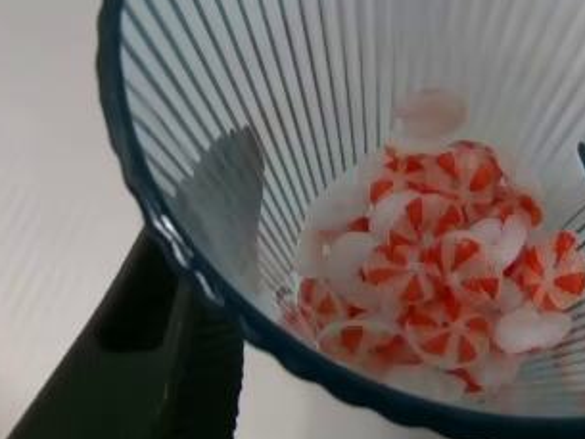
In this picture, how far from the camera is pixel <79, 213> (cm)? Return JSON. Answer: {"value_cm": 21.9}
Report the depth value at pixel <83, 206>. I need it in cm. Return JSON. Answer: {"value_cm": 21.9}
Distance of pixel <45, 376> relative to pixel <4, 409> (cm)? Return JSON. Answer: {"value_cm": 1.3}
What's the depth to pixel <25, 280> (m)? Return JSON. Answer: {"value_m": 0.213}
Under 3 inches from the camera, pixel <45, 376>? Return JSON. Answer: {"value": false}
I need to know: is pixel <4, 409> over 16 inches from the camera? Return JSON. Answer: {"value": false}
